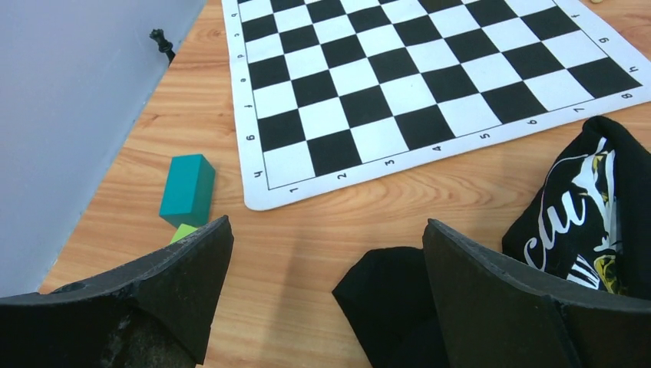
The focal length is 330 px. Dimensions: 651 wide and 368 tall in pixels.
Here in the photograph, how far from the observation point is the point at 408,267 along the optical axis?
0.651ft

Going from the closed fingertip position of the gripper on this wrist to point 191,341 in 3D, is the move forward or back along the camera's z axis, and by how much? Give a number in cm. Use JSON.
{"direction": "back", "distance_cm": 4.5}

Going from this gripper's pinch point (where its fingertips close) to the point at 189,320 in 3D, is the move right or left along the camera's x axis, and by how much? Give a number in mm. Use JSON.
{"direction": "left", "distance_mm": 43}

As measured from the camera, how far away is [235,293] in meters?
0.22

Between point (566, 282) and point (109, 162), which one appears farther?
point (109, 162)

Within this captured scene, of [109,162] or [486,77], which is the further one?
[109,162]

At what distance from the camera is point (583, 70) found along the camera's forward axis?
265 millimetres

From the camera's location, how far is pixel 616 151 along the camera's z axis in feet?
0.52

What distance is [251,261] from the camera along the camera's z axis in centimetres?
22.9

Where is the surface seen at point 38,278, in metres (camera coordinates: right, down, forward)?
(-0.248, 0.078, 0.278)

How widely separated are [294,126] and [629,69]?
0.27 metres

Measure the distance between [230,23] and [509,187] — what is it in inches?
13.00

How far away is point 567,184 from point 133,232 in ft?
0.94

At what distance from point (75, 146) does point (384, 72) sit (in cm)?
29.4

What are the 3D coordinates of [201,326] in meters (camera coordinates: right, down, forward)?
(-0.044, 0.048, 0.113)

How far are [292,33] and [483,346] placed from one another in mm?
335

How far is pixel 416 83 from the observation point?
0.28 meters

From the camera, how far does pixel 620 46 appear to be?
0.27 m

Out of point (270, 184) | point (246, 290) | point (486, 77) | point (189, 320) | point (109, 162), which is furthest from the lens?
point (109, 162)

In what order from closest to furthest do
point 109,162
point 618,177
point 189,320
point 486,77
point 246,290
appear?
1. point 189,320
2. point 618,177
3. point 246,290
4. point 486,77
5. point 109,162

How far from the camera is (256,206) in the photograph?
0.813 feet

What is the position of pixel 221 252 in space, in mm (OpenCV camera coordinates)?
(-44, 26, 132)

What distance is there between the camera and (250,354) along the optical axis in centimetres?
20.0

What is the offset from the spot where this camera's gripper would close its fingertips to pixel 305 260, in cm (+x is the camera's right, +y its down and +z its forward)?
(-1.6, 3.2, 7.4)

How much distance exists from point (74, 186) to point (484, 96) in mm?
372

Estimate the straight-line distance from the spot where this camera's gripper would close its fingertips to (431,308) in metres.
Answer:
0.09
